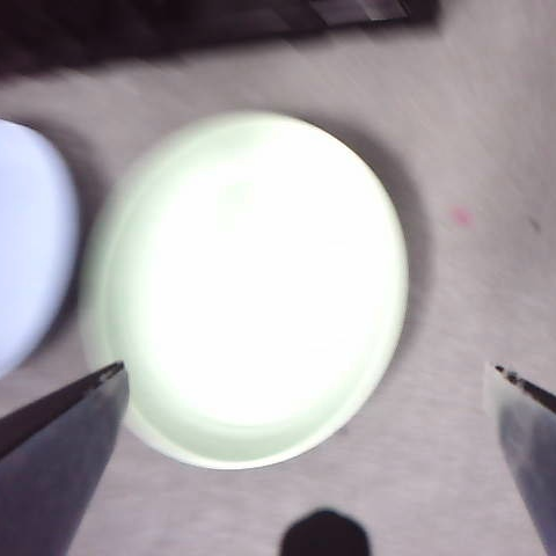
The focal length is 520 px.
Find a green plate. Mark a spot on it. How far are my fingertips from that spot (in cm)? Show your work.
Where the fingertips would meet: at (318, 377), depth ~ 13.4 cm
Green plate: at (246, 265), depth ~ 32.3 cm
Forward = object depth - fingertip depth = 32.3 - 13.4 = 18.9 cm
Right of the fingertips ~ -4.5 cm
Down from the fingertips ~ -3.2 cm
Straight-line distance = sqrt(forward**2 + right**2 + down**2) = sqrt(18.9**2 + (-4.5)**2 + (-3.2)**2) = 19.7 cm
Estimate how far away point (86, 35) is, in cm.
36.3
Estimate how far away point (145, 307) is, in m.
0.345
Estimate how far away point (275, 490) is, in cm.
29.8
